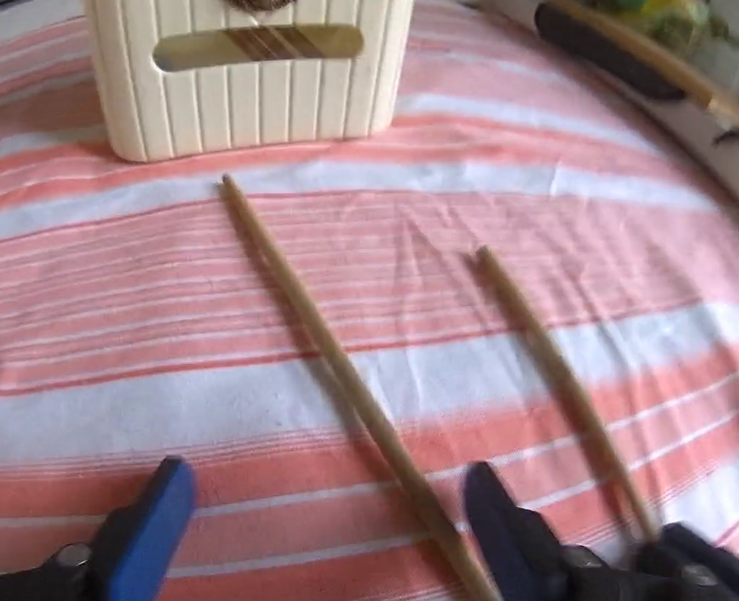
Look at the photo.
Q: depth check: the surface at column 102, row 571 vs the surface at column 434, row 60, which is farther
A: the surface at column 102, row 571
B: the surface at column 434, row 60
A: B: the surface at column 434, row 60
Q: Tell me how far into the scene the surface at column 481, row 336 sits, measured from the camera.
A: 598 mm
B: 158 mm
C: 307 mm
D: 1164 mm
A: B: 158 mm
Q: Distance from the surface at column 635, row 290 to the surface at column 102, row 571?
A: 234 mm
B: 485 mm
A: A: 234 mm
Q: How far is the surface at column 51, row 379 from me, looking through this camera?
A: 64 mm
B: 395 mm
C: 216 mm
D: 118 mm
A: D: 118 mm
Q: Of the surface at column 635, row 290 and the surface at column 44, row 67, which lies nearer to the camera?
A: the surface at column 635, row 290
B: the surface at column 44, row 67
A: A: the surface at column 635, row 290
Q: Give the depth of the surface at column 107, row 112 relative to the camera.
A: 128 mm
B: 179 mm
A: B: 179 mm
